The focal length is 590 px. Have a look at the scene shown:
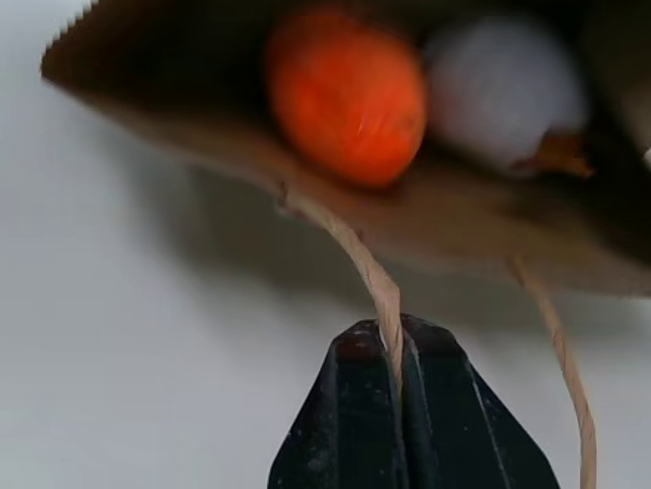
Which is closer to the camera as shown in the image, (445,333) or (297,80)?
(445,333)

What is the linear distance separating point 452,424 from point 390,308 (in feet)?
0.091

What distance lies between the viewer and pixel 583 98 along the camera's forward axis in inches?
8.71

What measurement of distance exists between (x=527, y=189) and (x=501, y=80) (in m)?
0.040

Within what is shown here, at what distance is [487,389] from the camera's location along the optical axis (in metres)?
0.071

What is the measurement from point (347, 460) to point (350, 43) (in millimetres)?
161

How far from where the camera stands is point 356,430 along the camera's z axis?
0.064 metres

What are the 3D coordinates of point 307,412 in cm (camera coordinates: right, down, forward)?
(-0.2, 2.0, 6.9)

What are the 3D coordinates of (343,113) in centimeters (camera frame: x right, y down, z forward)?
(0.6, -4.1, 18.6)

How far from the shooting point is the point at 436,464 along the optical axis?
6.1 cm

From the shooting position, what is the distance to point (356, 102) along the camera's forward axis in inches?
7.35

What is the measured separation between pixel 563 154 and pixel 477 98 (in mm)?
37

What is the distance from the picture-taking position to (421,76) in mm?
208

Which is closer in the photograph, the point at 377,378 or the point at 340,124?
the point at 377,378

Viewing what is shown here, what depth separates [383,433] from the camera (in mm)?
64

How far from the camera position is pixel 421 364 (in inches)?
2.89

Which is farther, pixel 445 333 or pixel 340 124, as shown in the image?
pixel 340 124

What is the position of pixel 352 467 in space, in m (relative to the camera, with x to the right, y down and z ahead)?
(0.003, 0.024, 0.060)

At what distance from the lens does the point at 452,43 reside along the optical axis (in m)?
0.214

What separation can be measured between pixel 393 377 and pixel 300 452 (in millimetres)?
16

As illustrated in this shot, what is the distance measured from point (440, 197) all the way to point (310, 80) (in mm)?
57
